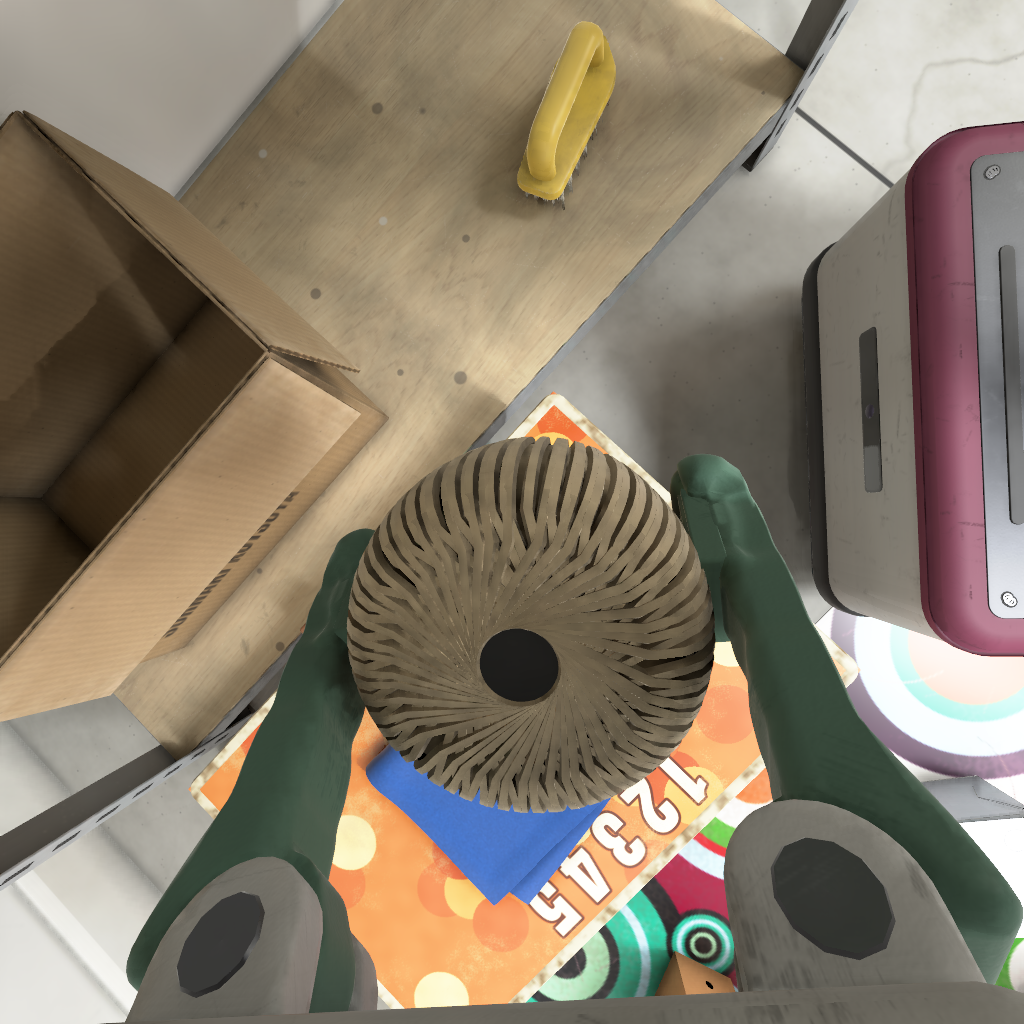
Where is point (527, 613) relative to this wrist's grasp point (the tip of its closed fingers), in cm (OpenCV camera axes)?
(-0.3, 0.9, -5.2)

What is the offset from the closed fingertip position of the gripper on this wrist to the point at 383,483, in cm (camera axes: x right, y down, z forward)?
(-14.5, -3.9, 39.8)

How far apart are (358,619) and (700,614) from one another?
0.060 meters

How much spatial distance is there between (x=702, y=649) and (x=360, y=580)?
2.50 inches

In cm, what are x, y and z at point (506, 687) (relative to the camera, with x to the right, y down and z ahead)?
(-0.1, 3.1, 8.8)

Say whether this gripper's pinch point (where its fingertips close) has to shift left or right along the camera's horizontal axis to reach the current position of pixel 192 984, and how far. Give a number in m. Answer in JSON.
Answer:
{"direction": "left", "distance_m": 0.039}

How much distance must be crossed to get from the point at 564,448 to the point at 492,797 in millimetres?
68

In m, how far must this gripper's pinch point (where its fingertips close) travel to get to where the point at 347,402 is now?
0.352

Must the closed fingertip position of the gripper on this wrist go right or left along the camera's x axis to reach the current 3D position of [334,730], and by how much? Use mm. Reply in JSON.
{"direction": "left", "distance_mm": 39}

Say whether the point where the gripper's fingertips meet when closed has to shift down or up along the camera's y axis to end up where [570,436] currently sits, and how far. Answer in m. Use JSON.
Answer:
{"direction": "up", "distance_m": 0.073}

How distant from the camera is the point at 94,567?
32.8cm

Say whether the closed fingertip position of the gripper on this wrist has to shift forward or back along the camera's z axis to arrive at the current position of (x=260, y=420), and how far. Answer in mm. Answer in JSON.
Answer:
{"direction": "forward", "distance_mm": 208}

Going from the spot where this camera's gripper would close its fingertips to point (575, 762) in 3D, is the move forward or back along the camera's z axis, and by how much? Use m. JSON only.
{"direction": "back", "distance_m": 0.048}

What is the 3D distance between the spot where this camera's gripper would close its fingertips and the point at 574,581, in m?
0.054

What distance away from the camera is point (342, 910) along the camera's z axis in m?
0.069

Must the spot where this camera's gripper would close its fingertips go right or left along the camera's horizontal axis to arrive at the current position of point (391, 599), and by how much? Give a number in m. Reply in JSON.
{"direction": "left", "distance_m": 0.026}

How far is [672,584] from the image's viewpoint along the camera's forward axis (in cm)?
8.2

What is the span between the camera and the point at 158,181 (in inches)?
21.13

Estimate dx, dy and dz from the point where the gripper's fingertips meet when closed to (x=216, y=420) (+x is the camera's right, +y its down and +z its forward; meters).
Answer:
(-0.196, -0.067, 0.182)

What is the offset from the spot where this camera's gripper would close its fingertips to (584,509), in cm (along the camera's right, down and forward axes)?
(0.7, -0.9, -5.5)
